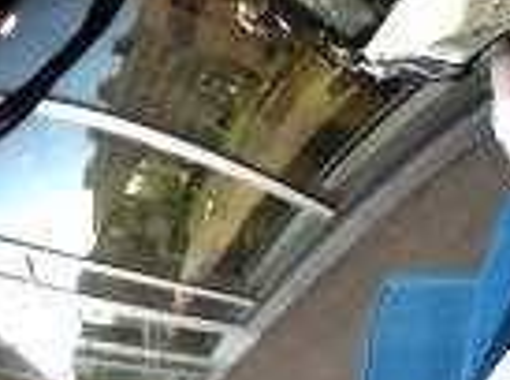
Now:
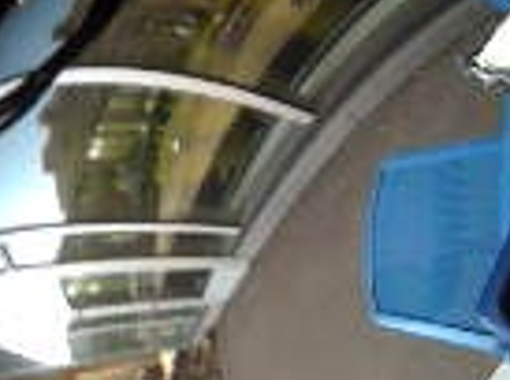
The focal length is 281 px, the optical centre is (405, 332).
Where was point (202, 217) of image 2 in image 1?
[221, 285]
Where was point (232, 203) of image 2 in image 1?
[251, 277]
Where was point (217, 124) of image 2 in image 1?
[246, 204]
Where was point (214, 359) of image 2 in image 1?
out of view
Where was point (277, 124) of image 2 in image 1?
[300, 213]
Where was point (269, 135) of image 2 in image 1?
[292, 222]
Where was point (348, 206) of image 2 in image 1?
[357, 300]
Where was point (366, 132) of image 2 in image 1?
[381, 231]
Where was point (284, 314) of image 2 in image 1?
out of view
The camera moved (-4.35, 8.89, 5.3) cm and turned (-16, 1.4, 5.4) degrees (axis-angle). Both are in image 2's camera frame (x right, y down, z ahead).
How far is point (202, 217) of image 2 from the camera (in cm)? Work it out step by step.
Same point in image 1: (221, 285)
Lens distortion: too large to triangulate
Depth by eye ≈ 162.1 cm
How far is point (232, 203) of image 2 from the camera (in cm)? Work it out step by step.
Same point in image 1: (251, 277)
Lens distortion: too large to triangulate
Depth by eye ≈ 166.2 cm
